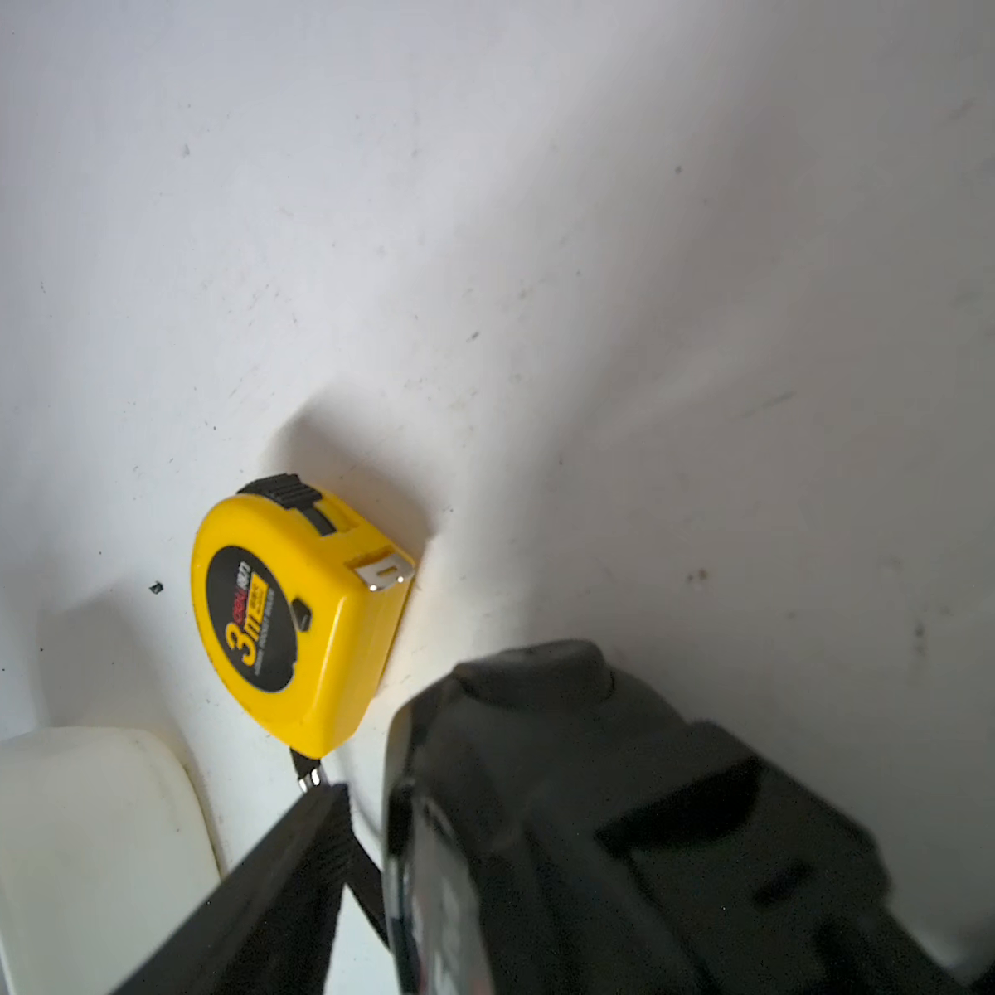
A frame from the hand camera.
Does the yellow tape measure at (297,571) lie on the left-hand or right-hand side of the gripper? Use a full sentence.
Relative to my fingers, the yellow tape measure is on my left.
